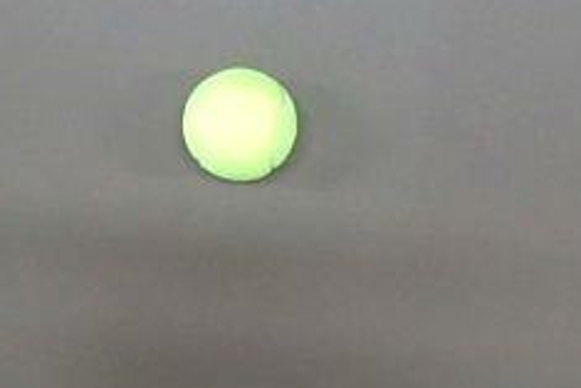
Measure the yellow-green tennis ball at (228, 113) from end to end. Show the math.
Real span ~ 6.5 cm
Opposite edges: (199, 84), (280, 165)
Span in pixels = sqrt((280 - 199)**2 + (165 - 84)**2) = 115 px
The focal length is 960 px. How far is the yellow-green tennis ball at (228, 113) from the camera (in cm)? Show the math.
Distance from the camera = focal length * real span / span in pixels = 960 * 6.5 / 115 = 54.3 cm
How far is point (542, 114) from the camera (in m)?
0.585
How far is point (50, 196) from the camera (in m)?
0.599
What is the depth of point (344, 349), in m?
0.609
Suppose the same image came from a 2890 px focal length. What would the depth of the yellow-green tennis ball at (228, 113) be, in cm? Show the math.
Distance from the camera = focal length * real span / span in pixels = 2890 * 6.5 / 115 = 163.3 cm
